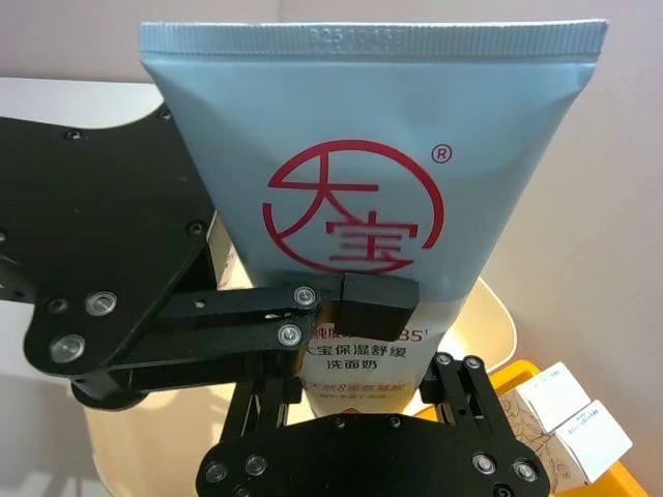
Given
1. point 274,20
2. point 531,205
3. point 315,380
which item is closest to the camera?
point 315,380

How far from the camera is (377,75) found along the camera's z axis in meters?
0.07

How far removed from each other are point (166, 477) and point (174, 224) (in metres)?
0.26

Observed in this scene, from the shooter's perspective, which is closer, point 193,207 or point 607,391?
point 193,207

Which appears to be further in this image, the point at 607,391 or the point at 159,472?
the point at 607,391

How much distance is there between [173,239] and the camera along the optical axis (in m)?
0.09

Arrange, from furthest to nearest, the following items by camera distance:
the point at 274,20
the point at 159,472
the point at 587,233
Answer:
the point at 274,20, the point at 587,233, the point at 159,472

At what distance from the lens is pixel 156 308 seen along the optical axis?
0.10 m

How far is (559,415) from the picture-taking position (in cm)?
29.0

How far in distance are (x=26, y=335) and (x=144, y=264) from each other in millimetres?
25

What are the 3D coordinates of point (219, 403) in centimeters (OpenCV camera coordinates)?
(-9.1, 12.4, 32.3)

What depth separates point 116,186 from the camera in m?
0.10

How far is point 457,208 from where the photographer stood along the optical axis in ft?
0.29

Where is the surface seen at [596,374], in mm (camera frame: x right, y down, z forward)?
(216, 103, 330)

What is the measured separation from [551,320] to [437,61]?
1.147 feet

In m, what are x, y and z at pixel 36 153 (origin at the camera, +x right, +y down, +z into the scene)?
(-0.076, -0.024, 0.104)

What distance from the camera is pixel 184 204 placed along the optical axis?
103 millimetres

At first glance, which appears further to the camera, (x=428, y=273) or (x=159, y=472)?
(x=159, y=472)

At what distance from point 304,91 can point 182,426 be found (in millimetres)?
305

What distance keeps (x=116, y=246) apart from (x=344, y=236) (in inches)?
2.03

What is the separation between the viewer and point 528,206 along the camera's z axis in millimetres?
356

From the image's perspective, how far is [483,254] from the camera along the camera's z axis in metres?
0.10
